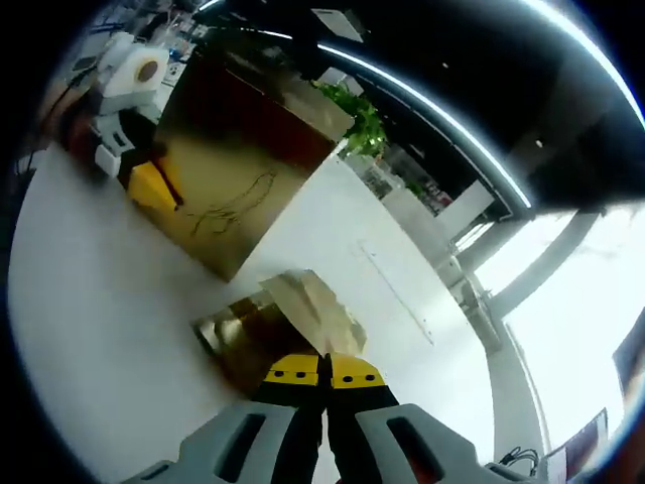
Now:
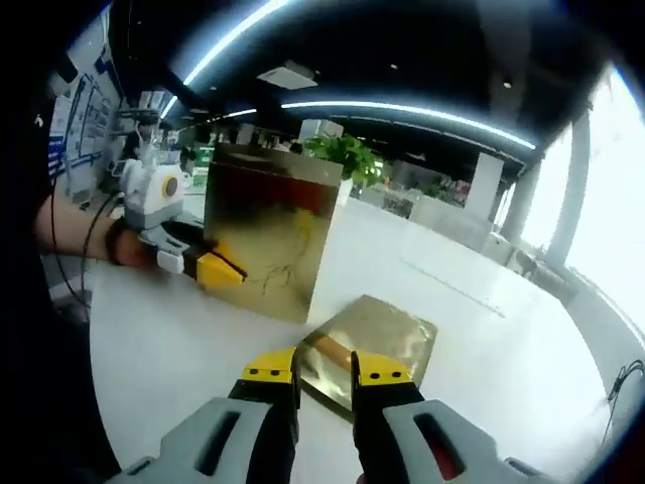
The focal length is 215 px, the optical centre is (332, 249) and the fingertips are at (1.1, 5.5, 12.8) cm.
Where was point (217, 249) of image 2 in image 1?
[161, 160]
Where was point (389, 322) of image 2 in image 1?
[330, 312]
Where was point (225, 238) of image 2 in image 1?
[175, 149]
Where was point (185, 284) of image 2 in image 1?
[119, 193]
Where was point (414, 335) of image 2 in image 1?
[347, 332]
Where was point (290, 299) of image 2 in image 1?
[222, 252]
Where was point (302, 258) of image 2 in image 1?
[254, 209]
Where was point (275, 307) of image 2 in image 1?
[204, 252]
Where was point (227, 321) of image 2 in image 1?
[148, 250]
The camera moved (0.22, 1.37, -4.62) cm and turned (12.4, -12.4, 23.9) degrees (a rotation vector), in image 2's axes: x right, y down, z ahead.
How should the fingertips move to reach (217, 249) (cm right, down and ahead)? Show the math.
Match in image 1: (161, 160)
Lens distortion: too large to triangulate
Depth by eye ≈ 19.5 cm
Right of the camera ≈ -11.7 cm
Down from the camera ≈ 0.1 cm
From the fingertips = (right, down, depth) − fingertips = (-11.7, 0.1, 19.5) − (1.1, 5.5, 12.8) = (-12.8, -5.4, 6.7) cm
Between the fingers? no
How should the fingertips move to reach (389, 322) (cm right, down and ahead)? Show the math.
Match in image 1: (330, 312)
Lens distortion: too large to triangulate
Depth by eye ≈ 25.5 cm
Right of the camera ≈ 7.2 cm
Down from the camera ≈ 9.3 cm
From the fingertips = (right, down, depth) − fingertips = (7.2, 9.3, 25.5) − (1.1, 5.5, 12.8) = (6.1, 3.8, 12.7) cm
Between the fingers? no
